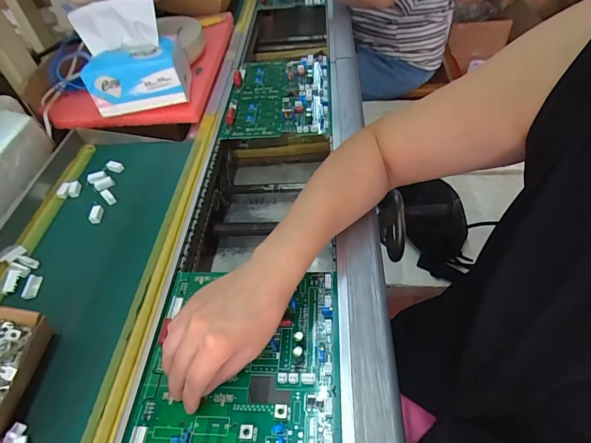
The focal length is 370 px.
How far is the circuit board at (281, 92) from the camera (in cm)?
64.1
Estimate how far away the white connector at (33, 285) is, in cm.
40.2
